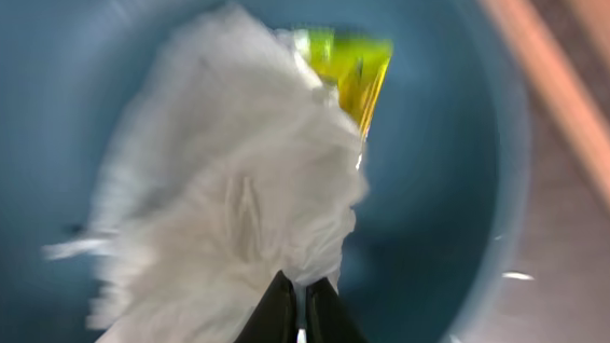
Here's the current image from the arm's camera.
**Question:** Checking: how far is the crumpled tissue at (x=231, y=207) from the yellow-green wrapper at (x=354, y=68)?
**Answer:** 7.4 centimeters

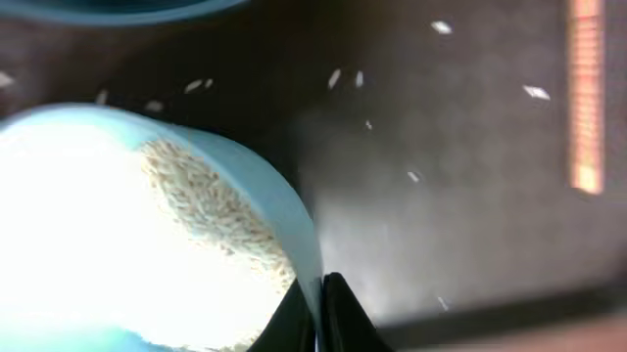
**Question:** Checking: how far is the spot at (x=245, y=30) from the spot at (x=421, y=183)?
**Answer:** 9.8 centimeters

